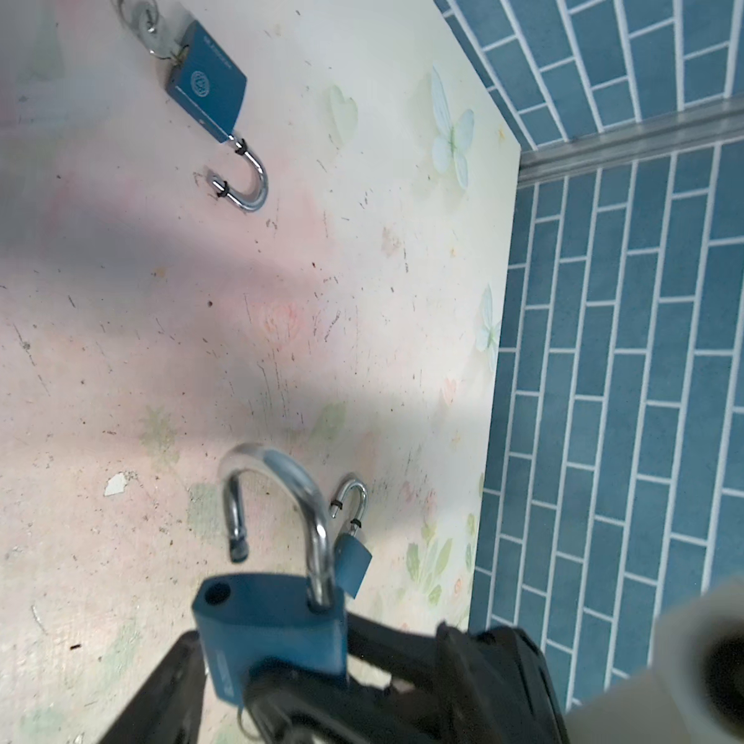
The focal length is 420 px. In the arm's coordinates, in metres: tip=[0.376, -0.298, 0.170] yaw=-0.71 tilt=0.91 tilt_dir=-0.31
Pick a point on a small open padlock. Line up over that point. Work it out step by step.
Small open padlock: pixel (354, 553)
Where the gripper would land: (54, 490)
Gap right in the image ~ 0.210 m
Gap up in the image ~ -0.104 m
Image right, in the arm's axes = (cos(yaw), sin(yaw)) = (cos(-0.71), sin(-0.71)) = (0.758, -0.652)
Image up, in the arm's axes = (-sin(yaw), cos(yaw)) = (0.652, 0.758)
Move = gap right * image right + gap up * image up = 0.210 * (0.758, -0.652) + (-0.104) * (0.652, 0.758) = (0.091, -0.216) m
Goal = tip + move = (0.376, -0.298) + (0.091, -0.216) = (0.467, -0.514) m
Length of the move = sqrt(0.091**2 + (-0.216)**2) = 0.234 m
Lined up already (within 0.02 m)? 0.234 >= 0.02, so no
